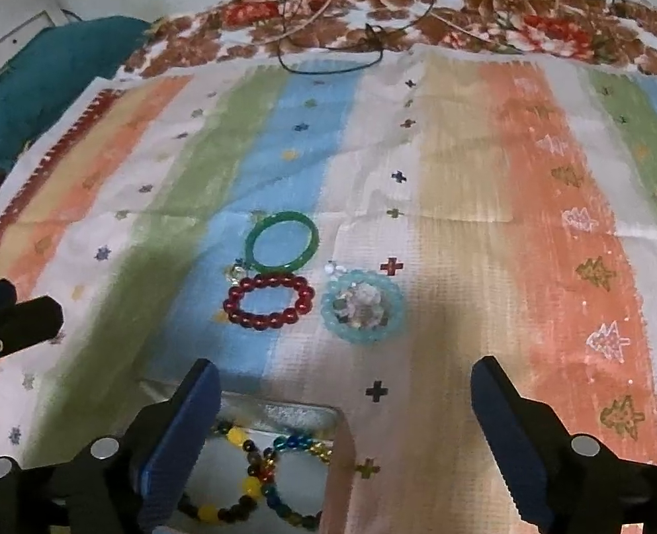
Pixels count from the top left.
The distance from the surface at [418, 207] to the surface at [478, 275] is ten centimetres.
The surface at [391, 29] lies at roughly seventy centimetres from the camera.
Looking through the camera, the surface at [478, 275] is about thirty-three centimetres away.
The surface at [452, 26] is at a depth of sixty-seven centimetres.
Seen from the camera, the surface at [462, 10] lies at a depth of sixty-nine centimetres.
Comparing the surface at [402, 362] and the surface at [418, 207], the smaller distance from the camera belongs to the surface at [402, 362].
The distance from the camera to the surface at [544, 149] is forty-three centimetres.
